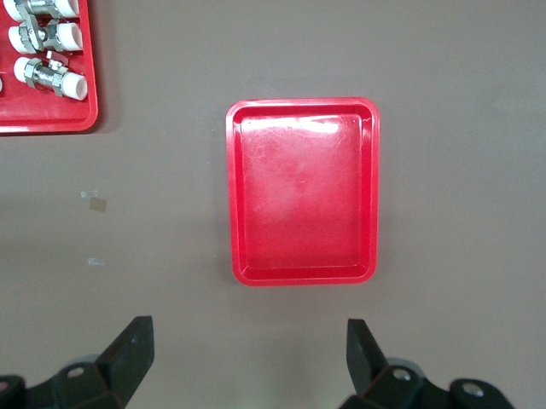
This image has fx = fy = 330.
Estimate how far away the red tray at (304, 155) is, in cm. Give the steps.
Actual size ~ 32.8 cm
Edges: (302, 99), (306, 284)
Size in pixels = sqrt((306 - 302)**2 + (284 - 99)**2) = 185 px
Distance from the camera = focal length * actual size / size in pixels = 330 * 32.8 / 185 = 58.5 cm
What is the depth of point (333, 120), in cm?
58.8
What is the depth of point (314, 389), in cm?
67.4
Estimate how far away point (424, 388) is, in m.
0.101
